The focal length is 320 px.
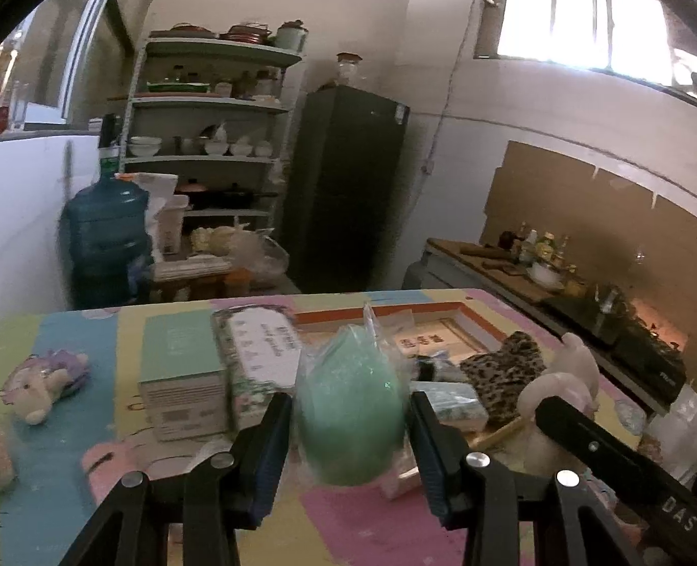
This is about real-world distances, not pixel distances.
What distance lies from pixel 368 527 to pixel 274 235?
2185 mm

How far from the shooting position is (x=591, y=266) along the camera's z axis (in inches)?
45.85

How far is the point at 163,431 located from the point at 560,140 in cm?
185.3

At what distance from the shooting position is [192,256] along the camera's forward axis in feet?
3.533

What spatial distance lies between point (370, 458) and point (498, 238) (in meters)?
1.752

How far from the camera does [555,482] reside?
0.183ft

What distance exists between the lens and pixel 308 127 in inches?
75.38

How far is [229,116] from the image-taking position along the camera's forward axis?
1.756 metres

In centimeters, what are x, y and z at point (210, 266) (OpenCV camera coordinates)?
(-42.8, -5.9, 90.9)

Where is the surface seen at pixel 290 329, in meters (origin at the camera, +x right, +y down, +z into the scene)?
(-0.052, 0.042, 0.277)

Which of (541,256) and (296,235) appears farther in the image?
(296,235)

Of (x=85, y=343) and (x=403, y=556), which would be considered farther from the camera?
(x=85, y=343)

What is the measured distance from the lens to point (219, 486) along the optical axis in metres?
0.062

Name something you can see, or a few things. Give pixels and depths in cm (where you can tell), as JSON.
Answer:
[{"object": "mint-green box", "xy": [183, 370], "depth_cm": 18.9}, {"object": "dark fridge", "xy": [349, 187], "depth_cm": 193.1}, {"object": "purple-haired plush", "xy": [45, 378]}, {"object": "wrapped packet", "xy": [452, 403], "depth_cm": 26.2}, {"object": "blue water jug", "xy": [106, 240]}, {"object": "floral tissue pack", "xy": [258, 360], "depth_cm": 22.9}]

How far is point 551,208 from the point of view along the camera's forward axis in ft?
4.333

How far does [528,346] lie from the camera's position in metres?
0.309

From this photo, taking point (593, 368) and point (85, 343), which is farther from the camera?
point (85, 343)

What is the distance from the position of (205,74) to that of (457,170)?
1.759 m
